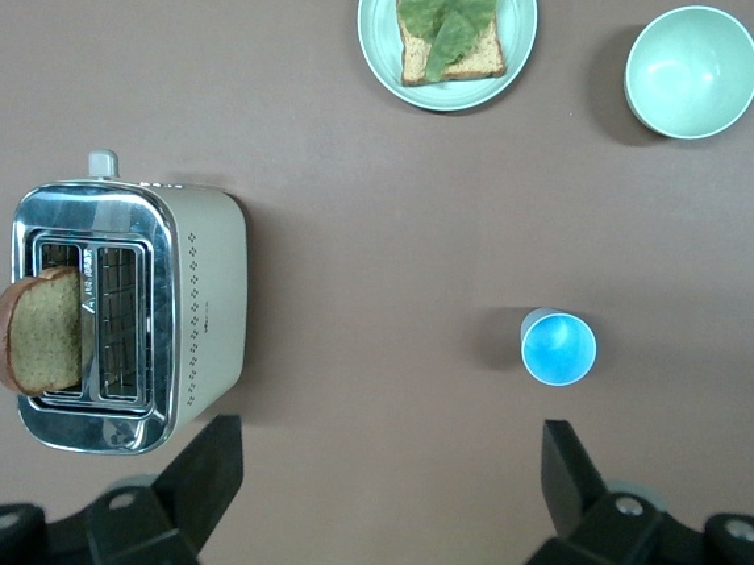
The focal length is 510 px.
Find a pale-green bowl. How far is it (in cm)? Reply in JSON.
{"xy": [694, 61], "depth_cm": 56.2}
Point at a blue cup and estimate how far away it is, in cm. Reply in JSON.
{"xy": [557, 341], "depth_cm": 59.1}
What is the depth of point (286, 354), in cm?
63.4
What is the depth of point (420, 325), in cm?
62.2
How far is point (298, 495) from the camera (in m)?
0.651
